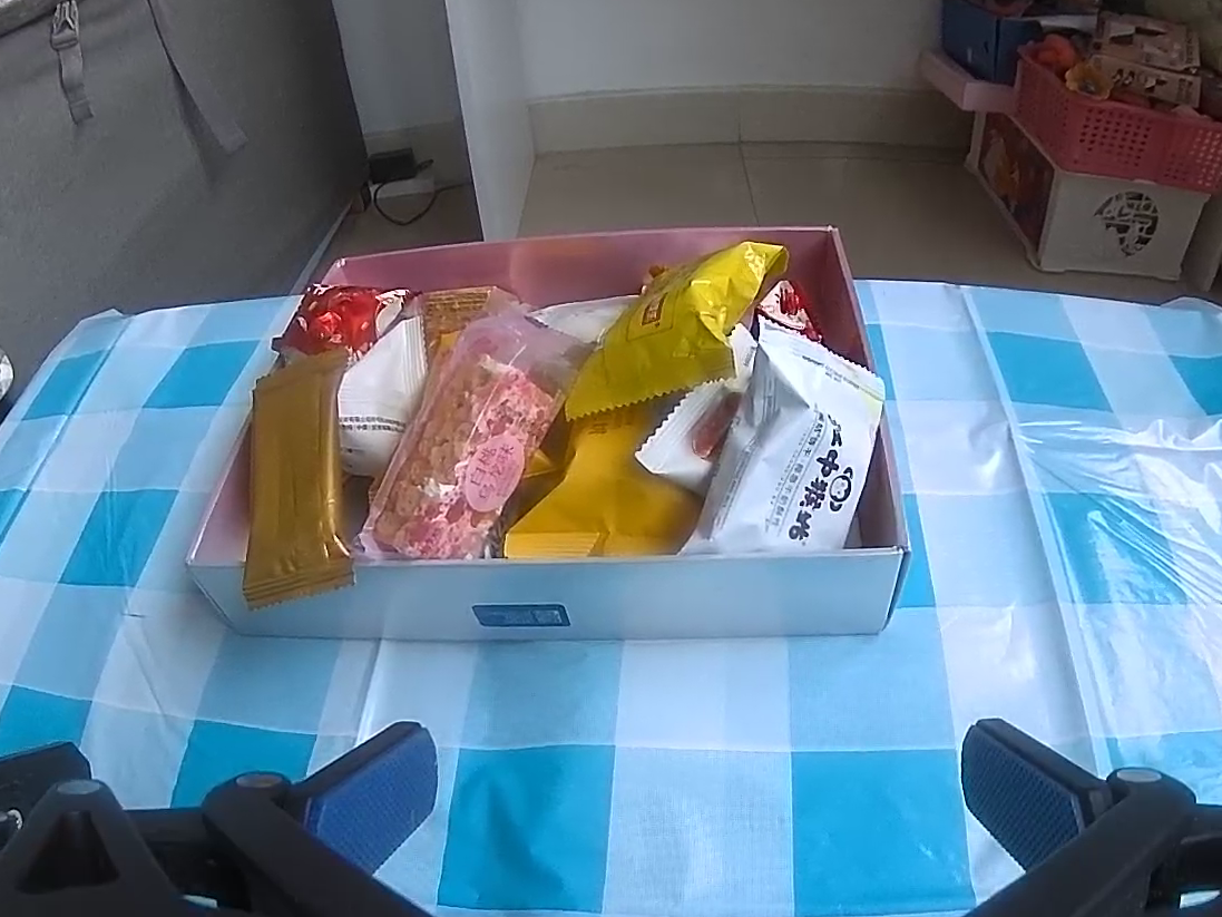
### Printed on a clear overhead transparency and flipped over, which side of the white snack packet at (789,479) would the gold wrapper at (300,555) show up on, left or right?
Right

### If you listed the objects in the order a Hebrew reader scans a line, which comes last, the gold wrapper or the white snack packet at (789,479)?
The gold wrapper

